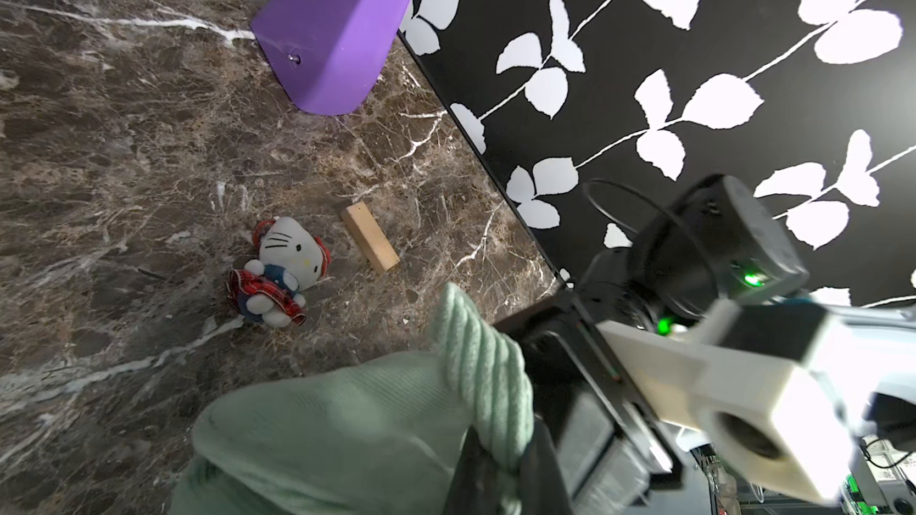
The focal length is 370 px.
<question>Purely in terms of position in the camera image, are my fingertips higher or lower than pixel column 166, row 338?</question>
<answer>lower</answer>
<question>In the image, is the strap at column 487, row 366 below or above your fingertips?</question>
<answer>above</answer>
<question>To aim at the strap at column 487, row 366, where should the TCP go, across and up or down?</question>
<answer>5 mm left and 25 mm up</answer>
